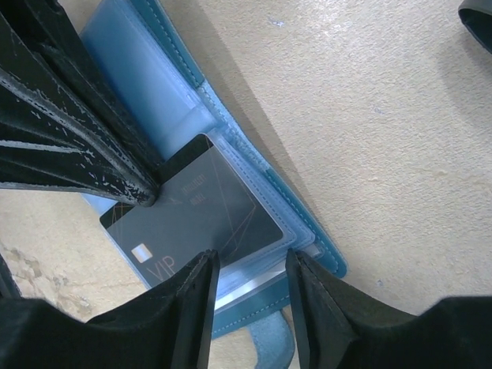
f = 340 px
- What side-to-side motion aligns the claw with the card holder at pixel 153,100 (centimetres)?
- left 4.2 centimeters
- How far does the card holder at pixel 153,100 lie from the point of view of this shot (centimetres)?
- ~14.6 centimeters
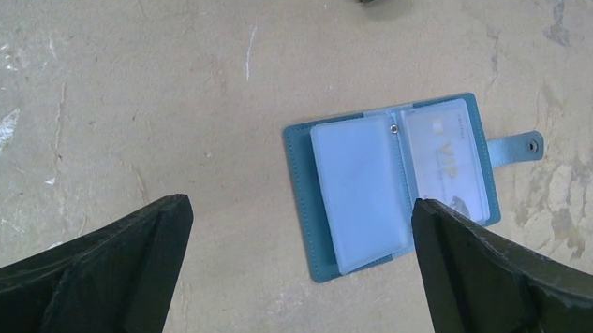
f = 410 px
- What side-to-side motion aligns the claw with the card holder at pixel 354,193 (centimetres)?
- right 2.9 centimeters
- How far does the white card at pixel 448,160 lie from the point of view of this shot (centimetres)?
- ~29.7 centimeters
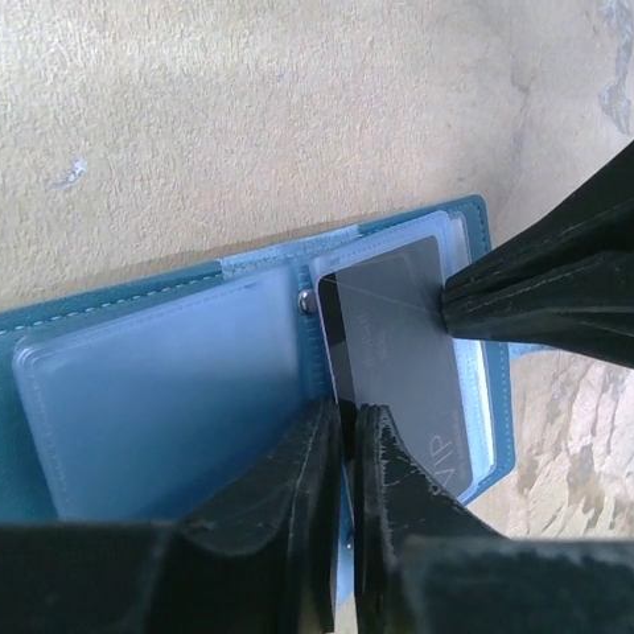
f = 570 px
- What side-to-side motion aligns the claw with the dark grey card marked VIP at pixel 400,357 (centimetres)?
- right 1.3 centimeters
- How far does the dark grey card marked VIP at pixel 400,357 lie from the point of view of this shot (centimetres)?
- ~16.5 centimeters
